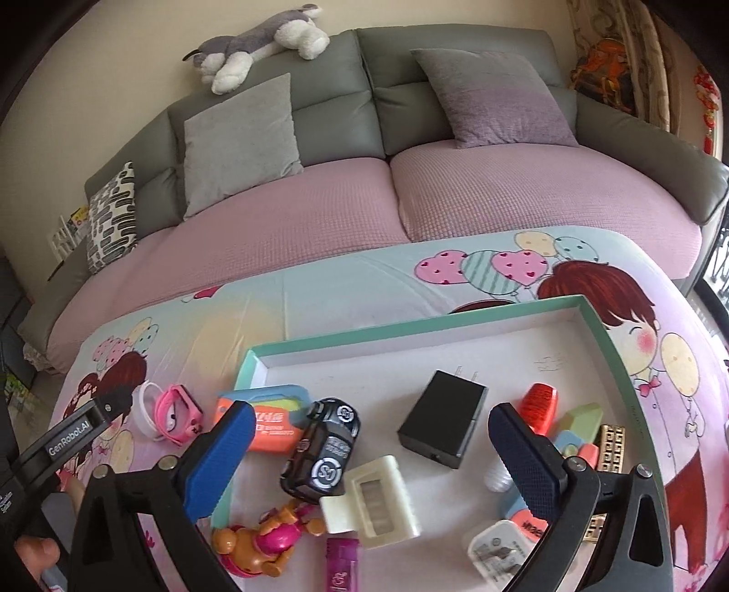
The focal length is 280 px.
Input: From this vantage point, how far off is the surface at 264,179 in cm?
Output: Estimated at 65.2 cm.
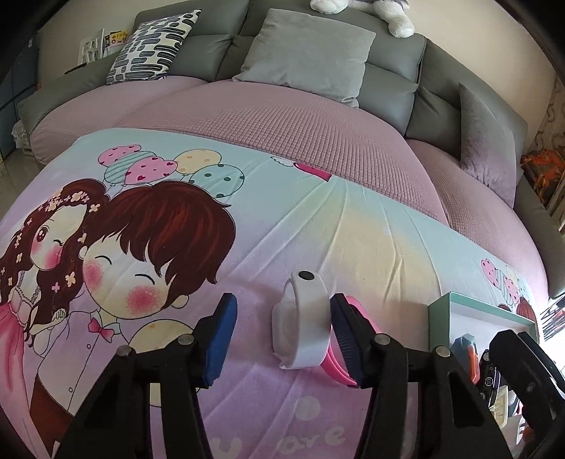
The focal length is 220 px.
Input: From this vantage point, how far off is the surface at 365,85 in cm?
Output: Estimated at 56.7 cm.
